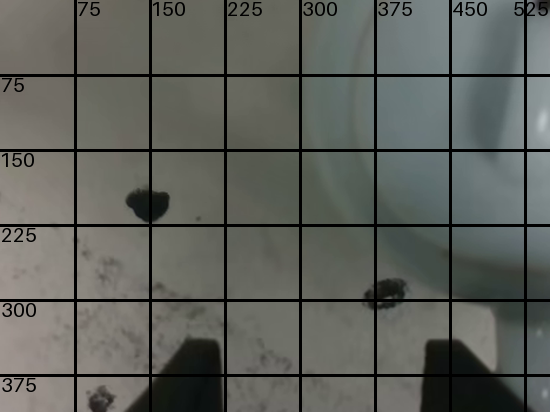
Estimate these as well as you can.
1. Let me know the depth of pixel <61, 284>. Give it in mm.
207
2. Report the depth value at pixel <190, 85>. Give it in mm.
183
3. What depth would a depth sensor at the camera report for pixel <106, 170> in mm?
195
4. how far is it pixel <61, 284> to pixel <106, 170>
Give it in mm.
37
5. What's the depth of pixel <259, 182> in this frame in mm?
183
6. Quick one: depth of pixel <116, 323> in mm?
205
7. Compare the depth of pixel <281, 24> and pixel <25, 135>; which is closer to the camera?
pixel <281, 24>
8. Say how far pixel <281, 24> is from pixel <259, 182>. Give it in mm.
40
